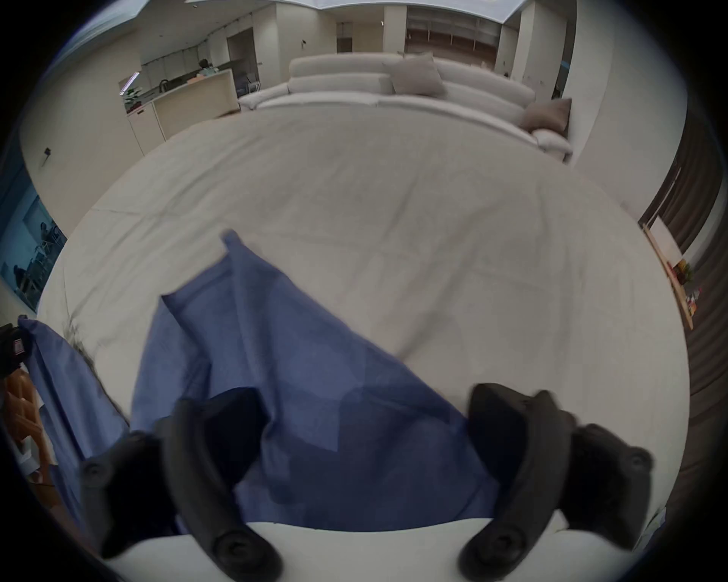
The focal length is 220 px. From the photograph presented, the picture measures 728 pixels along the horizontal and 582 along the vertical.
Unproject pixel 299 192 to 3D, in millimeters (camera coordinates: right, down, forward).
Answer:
(-59, -91, 181)

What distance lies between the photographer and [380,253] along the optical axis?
140mm

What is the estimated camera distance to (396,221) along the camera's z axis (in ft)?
0.519

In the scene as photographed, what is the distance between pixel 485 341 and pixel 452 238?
0.266ft

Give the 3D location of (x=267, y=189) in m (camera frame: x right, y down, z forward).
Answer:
(-0.096, -0.102, 0.187)

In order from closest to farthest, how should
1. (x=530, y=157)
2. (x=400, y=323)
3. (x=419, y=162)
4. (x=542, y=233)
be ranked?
(x=400, y=323), (x=542, y=233), (x=419, y=162), (x=530, y=157)

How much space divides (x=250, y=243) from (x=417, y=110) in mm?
1506

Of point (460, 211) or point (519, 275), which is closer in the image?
point (519, 275)

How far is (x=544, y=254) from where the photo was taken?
5.81 inches

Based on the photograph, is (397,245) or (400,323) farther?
(397,245)

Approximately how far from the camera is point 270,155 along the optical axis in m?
0.238

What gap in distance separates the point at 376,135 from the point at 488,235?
24.1cm

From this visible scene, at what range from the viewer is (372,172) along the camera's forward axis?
20.1 cm

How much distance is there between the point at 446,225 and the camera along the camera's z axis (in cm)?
15.8

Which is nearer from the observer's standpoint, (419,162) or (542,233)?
(542,233)

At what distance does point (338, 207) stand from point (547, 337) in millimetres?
185

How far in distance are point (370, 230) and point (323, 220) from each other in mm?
38

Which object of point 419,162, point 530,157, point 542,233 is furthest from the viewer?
point 530,157

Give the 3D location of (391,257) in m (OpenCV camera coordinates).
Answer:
(0.018, -0.022, 0.139)

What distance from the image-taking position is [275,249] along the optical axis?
0.468 ft

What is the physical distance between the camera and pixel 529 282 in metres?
0.131

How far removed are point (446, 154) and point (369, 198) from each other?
0.168m

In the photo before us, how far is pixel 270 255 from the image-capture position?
14.0cm
